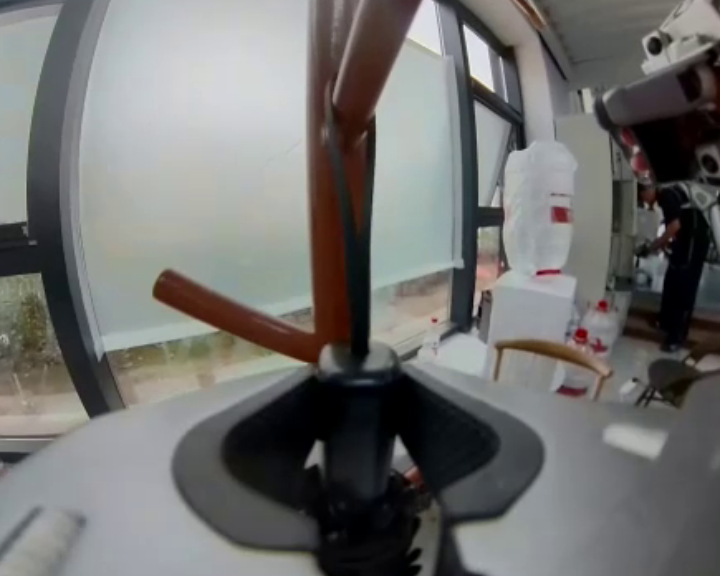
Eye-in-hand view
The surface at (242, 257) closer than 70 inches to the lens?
Yes.
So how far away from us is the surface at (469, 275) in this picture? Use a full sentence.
From where the picture was taken, the surface at (469, 275) is about 55.7 inches away.
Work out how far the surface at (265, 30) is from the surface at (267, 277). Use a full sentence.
As the crow flies, the surface at (265, 30) to the surface at (267, 277) is 35.3 inches.
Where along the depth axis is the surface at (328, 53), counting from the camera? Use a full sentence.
The depth of the surface at (328, 53) is 3.8 inches.
